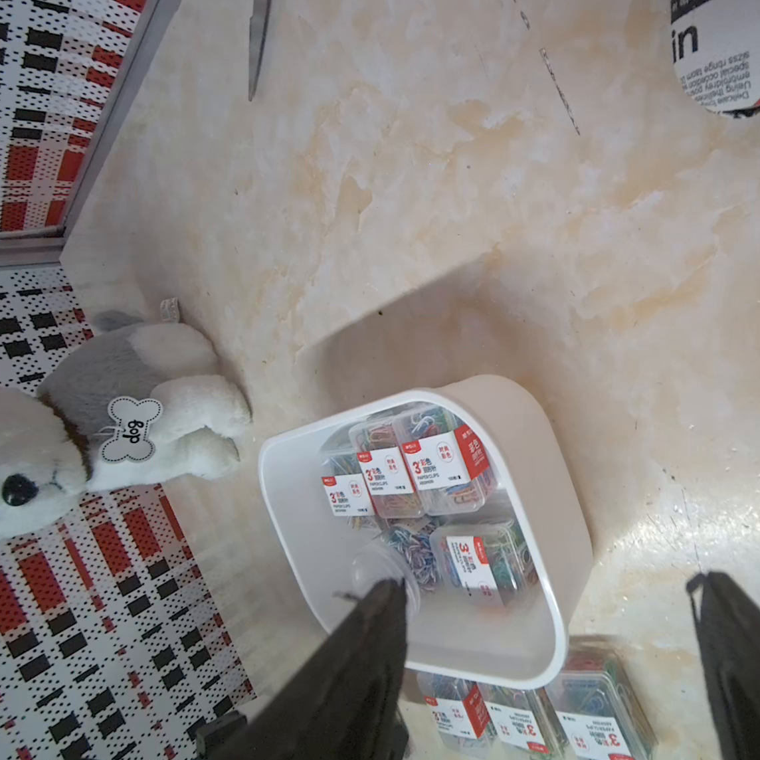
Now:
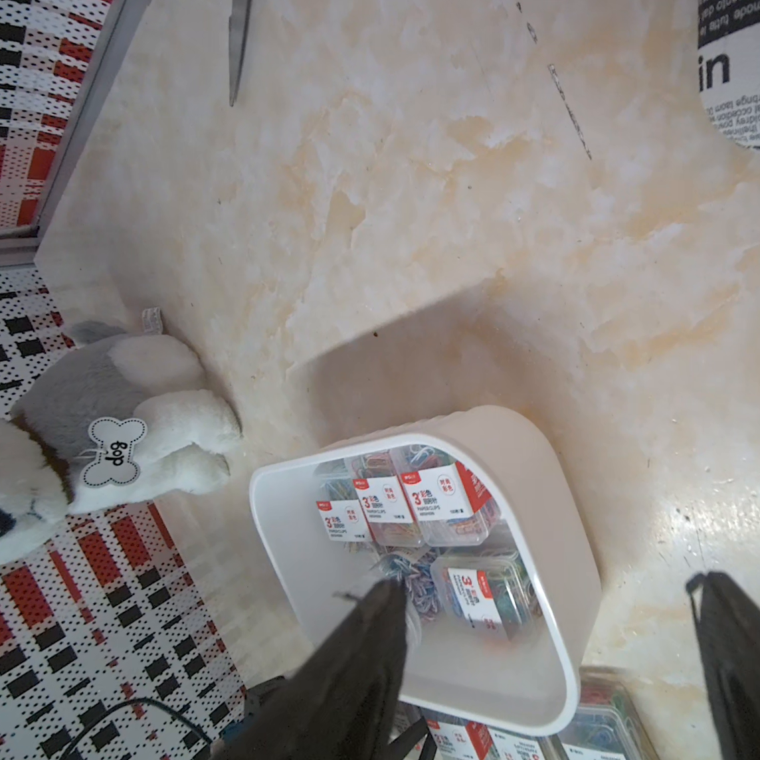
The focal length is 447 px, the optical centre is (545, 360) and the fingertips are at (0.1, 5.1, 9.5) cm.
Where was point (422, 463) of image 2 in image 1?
[422, 433]
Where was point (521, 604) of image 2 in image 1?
[516, 571]
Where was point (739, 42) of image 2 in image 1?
[705, 13]
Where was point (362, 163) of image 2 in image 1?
[370, 149]
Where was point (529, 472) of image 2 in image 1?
[525, 438]
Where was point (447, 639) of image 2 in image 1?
[445, 608]
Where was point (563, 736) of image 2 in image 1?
[556, 700]
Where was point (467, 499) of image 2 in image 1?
[465, 467]
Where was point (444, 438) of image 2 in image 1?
[446, 396]
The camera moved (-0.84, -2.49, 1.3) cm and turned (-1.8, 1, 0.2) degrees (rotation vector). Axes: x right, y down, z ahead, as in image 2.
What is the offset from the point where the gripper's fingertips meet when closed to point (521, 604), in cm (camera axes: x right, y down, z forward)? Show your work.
In image 1: (516, 571)
Lens distortion: small
With the camera's turn undone = (516, 571) rotated by (1.8, -1, -0.2) degrees = (509, 554)
Disparity in y = 554 - 604 = -50 px
Pixels from centre = 554 - 360 = 194 px
Depth = (focal length * move down - pixels from centre * move ahead) / disparity = (447 * (-2.49) - 194 * 1.3) / (-50) = (-1113.03 - 252.2) / (-50) = -1365.23 / (-50) = 27.3 cm
Right of the camera: about -1.5 cm
Down from the camera: about 14.0 cm
Offset = (right, down, depth) - fingertips = (-1.5, 14.0, 27.3) - (0.1, 5.1, 9.5) = (-1.6, 8.9, 17.8) cm
If I closed now, would that point be between the fingertips? no
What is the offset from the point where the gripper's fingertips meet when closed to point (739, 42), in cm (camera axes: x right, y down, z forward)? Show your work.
In image 1: (705, 13)
Lens distortion: small, but non-square pixels can throw off triangulation
Estimated depth: about 14.1 cm
Right of the camera: about 6.1 cm
Down from the camera: about -9.4 cm
Offset = (right, down, depth) - fingertips = (6.1, -9.4, 14.1) - (0.1, 5.1, 9.5) = (6.0, -14.5, 4.6) cm
If I closed now, would that point be between the fingertips? no
